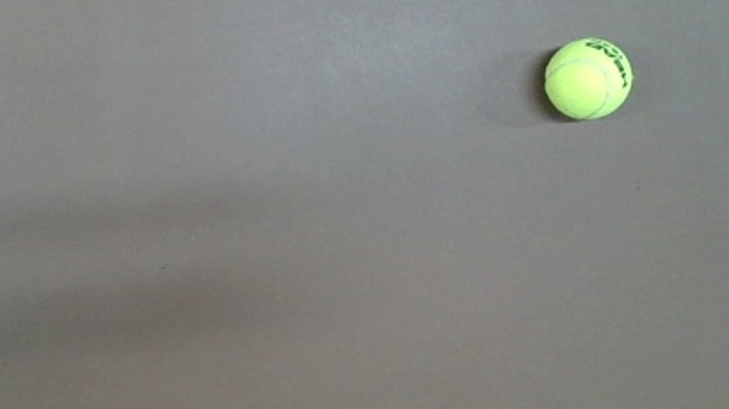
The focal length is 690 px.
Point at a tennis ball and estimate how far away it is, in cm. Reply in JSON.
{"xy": [587, 73], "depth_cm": 55.3}
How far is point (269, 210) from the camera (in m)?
0.62
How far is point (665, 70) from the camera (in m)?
0.60
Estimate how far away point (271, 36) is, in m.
0.60
